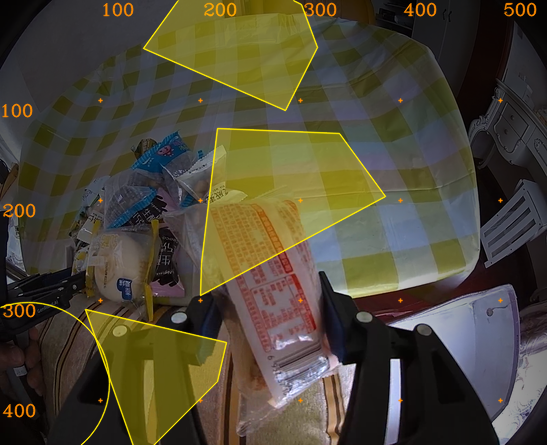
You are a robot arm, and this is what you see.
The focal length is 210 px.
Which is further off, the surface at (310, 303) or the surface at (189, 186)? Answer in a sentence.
Of the surface at (310, 303) and the surface at (189, 186), the one with the larger depth is the surface at (189, 186).
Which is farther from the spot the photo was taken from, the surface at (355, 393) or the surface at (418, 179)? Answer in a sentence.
Between the surface at (355, 393) and the surface at (418, 179), the more distant from the lens is the surface at (418, 179).
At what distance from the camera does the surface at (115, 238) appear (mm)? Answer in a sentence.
The distance from the camera to the surface at (115, 238) is 163 mm.
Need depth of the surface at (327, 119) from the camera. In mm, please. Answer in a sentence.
Seen from the camera, the surface at (327, 119) lies at a depth of 298 mm.
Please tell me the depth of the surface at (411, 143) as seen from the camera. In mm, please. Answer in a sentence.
The surface at (411, 143) is at a depth of 248 mm.
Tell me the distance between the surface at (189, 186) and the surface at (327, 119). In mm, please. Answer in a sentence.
The 3D distance between the surface at (189, 186) and the surface at (327, 119) comes to 237 mm.
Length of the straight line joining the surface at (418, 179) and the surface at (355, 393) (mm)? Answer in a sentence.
A straight line from the surface at (418, 179) to the surface at (355, 393) would be 280 mm long.
